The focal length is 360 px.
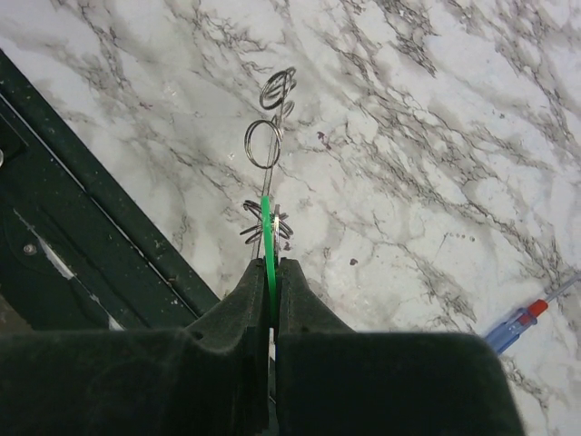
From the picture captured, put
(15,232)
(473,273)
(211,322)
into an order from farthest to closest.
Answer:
(473,273)
(15,232)
(211,322)

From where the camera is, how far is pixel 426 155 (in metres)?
0.437

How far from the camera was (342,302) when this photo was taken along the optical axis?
407 mm

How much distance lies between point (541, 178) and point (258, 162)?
1.211 feet

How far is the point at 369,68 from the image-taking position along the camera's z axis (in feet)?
1.426

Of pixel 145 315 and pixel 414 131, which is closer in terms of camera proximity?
pixel 145 315

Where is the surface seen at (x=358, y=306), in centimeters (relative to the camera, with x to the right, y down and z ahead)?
(7.5, 9.9, 40.9)

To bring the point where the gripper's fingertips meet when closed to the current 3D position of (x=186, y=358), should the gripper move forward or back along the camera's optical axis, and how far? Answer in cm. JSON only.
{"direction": "back", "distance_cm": 11.2}

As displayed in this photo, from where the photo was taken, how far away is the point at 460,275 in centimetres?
43.2

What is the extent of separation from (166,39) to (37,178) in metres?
0.206

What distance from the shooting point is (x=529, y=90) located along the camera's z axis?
1.538 ft

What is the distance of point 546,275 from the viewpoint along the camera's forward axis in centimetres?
45.0

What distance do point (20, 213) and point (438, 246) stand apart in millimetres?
463

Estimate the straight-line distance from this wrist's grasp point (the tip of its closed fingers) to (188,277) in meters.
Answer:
0.263

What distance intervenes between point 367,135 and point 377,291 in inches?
7.26

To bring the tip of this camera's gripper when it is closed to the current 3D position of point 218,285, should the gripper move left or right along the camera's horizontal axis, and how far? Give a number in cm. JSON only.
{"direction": "left", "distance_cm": 7.6}

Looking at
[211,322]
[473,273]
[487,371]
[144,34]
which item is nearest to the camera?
[487,371]

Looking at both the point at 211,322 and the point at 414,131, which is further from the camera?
the point at 414,131

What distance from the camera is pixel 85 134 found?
0.379 meters

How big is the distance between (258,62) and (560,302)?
0.482m

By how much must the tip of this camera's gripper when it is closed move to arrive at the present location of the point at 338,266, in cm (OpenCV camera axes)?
(5.7, 3.3, 26.0)

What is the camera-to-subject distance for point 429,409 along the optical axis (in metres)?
0.029

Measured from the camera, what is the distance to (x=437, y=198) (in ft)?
1.426

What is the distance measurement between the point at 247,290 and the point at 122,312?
323 millimetres

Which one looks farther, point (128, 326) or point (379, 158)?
point (379, 158)

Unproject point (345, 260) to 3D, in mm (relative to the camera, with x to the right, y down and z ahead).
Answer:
(60, 46, 411)

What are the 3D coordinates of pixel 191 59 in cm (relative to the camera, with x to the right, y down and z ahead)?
(-11.6, -18.3, 40.2)
